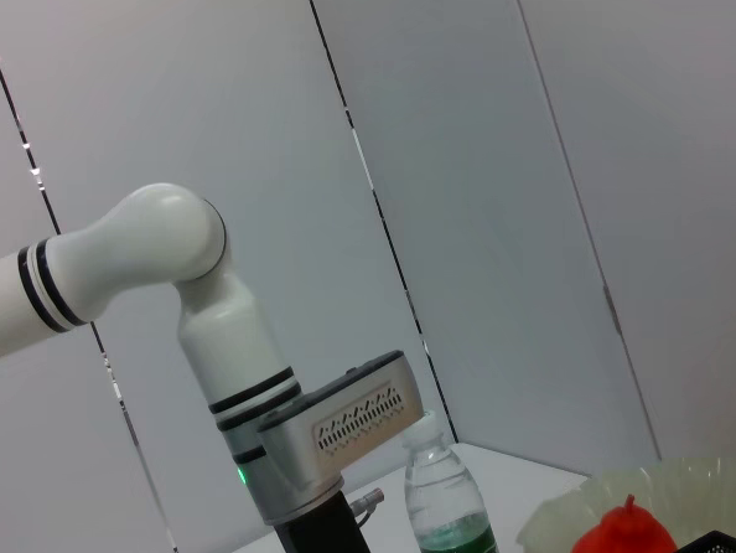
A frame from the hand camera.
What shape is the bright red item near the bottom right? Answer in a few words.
Rounded, with a small stem on top

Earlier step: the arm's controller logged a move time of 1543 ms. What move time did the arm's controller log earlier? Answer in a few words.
1543 ms

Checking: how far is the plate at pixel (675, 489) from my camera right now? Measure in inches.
Approx. 25.4 in.

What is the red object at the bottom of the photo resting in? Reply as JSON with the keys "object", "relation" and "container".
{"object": "red fruit-like object", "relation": "in", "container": "pale translucent dish"}

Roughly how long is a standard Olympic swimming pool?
A standard Olympic swimming pool is 50 metres long.

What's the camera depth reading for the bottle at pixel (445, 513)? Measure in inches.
Approx. 22.8 in.

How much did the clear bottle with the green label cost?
Can't tell from the photo.

